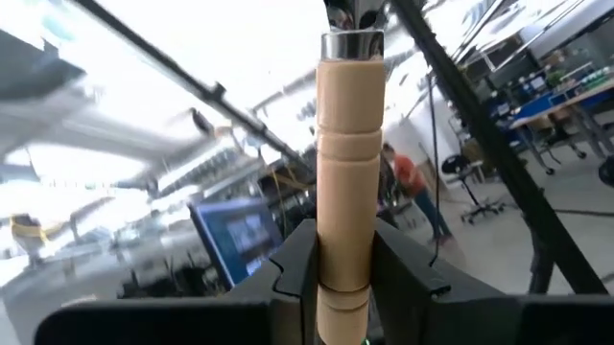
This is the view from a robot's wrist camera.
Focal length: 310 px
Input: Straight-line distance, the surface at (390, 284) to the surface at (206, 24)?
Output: around 3.12 m
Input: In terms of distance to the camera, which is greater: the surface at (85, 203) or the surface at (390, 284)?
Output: the surface at (85, 203)
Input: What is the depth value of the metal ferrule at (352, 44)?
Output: around 0.07 m
